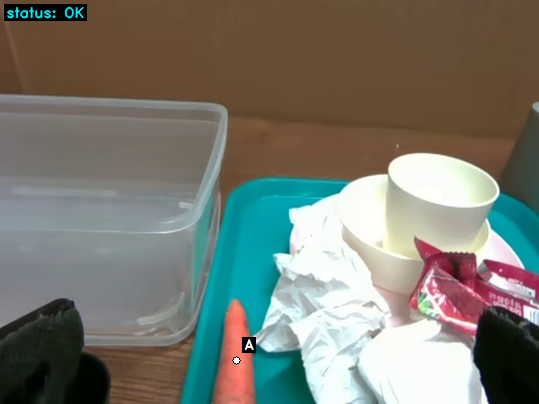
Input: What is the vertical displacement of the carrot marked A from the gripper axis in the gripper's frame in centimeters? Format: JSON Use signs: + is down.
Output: {"down_cm": 13.4}
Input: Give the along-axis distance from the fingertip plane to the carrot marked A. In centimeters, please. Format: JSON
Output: {"result_cm": 10.1}
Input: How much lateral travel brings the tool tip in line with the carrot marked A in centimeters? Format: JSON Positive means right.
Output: {"right_cm": -2.6}
